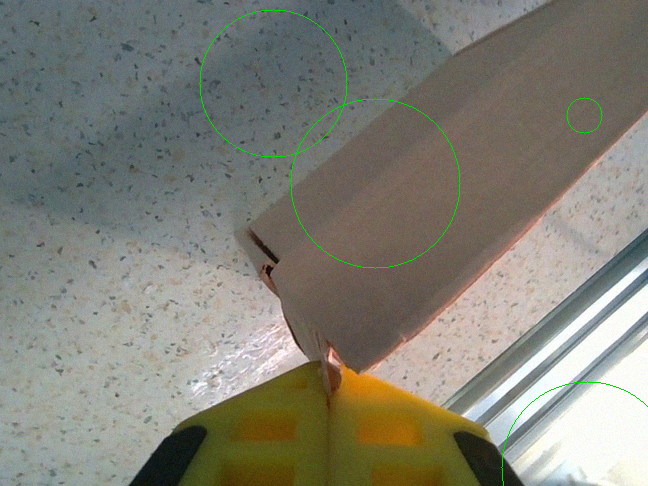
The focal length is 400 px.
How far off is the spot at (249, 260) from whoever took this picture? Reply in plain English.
In this image, the depth of the spot at (249, 260) is roughly 19.9 centimeters.

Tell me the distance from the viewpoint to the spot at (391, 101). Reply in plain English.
In this image, the depth of the spot at (391, 101) is roughly 20.7 centimeters.

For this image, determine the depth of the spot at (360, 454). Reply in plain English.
The z-distance from the camera to the spot at (360, 454) is 5.7 centimeters.

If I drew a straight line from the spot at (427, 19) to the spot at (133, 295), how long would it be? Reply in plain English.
The straight-line distance between the spot at (427, 19) and the spot at (133, 295) is 20.4 centimeters.

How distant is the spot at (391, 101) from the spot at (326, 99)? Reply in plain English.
The real-world distance between the spot at (326, 99) and the spot at (391, 101) is approximately 3.5 centimeters.

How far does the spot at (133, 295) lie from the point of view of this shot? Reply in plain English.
The spot at (133, 295) sits 18.5 centimeters from the camera.

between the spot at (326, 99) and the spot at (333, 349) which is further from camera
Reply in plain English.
Of the spot at (326, 99) and the spot at (333, 349), the camera is farther from the spot at (326, 99).

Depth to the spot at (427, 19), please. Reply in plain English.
The spot at (427, 19) is at a depth of 20.6 centimeters.

